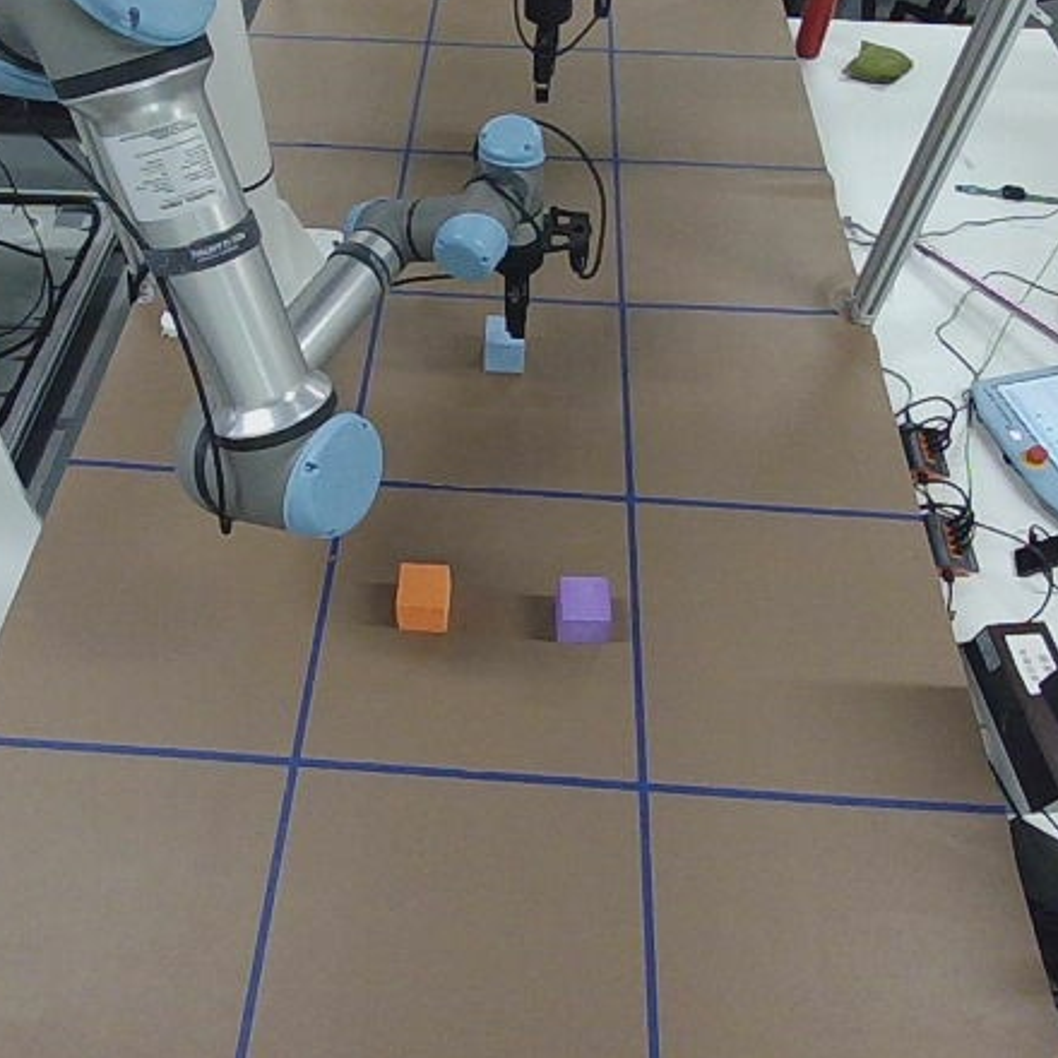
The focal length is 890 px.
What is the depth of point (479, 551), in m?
1.182
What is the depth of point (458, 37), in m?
1.950
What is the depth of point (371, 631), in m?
1.114
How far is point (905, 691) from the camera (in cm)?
106.8
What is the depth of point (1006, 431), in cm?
139.7
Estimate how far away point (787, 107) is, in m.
1.794
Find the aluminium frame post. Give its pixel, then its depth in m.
(955, 135), 1.157 m
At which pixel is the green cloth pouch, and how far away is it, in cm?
(874, 63), 204.1 cm
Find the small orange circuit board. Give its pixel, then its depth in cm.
(926, 448), 137.5 cm
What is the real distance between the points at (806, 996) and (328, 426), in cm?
72.6
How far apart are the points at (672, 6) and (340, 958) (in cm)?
207.8
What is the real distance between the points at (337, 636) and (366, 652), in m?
0.045
